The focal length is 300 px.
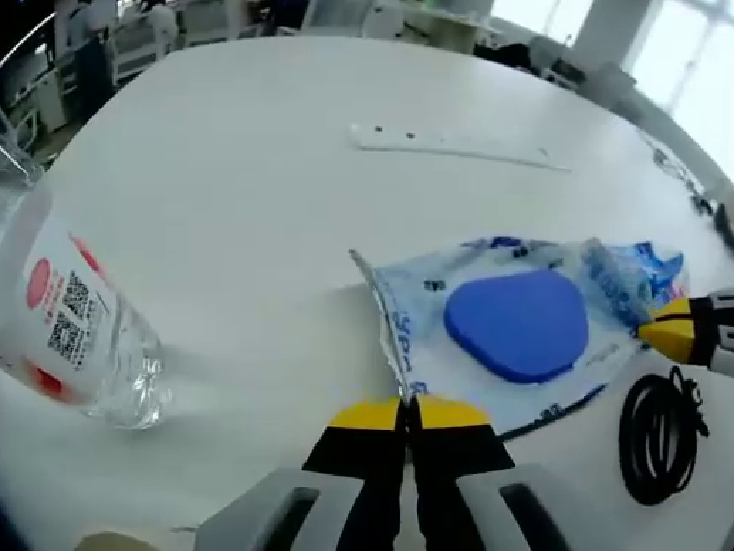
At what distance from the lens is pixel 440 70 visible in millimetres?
491

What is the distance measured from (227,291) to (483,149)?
0.964ft

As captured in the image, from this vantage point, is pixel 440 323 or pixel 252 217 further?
pixel 252 217

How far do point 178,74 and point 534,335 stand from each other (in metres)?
0.658

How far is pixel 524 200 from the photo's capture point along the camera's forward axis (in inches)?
10.01

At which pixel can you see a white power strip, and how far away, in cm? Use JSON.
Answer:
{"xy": [460, 146], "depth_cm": 29.5}

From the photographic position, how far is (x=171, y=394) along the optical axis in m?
0.125

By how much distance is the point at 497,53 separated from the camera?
1.734 meters

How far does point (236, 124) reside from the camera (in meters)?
0.274

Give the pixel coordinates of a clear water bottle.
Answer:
[63, 317]

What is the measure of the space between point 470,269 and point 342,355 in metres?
0.097

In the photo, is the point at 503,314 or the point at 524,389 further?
the point at 503,314

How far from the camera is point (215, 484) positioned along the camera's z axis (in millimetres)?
104

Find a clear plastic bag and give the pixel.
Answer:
(523, 324)

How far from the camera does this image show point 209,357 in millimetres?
141

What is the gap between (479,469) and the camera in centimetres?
6.0

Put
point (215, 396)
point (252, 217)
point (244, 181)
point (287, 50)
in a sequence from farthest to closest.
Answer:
1. point (287, 50)
2. point (244, 181)
3. point (252, 217)
4. point (215, 396)

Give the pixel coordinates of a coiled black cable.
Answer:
[659,438]

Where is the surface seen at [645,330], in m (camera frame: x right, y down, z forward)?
(0.195, 0.041, 0.143)

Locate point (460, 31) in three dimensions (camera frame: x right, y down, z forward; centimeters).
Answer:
(86.9, -246.0, 219.6)

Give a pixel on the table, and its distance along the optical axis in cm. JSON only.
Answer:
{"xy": [269, 175], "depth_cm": 22.8}

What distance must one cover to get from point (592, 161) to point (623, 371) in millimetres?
383
